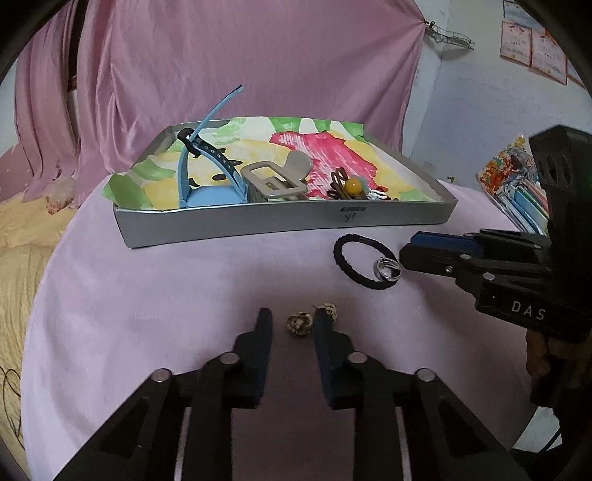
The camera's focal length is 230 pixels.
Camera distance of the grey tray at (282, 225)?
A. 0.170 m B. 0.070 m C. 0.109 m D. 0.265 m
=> A
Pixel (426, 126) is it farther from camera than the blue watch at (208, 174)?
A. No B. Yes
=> B
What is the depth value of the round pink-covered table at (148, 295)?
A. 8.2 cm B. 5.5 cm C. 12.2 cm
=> C
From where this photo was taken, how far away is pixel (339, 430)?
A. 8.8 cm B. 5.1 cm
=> A
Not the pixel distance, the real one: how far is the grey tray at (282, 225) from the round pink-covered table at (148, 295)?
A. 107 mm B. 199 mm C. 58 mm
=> A
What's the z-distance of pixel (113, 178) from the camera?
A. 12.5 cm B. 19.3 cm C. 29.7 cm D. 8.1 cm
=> A
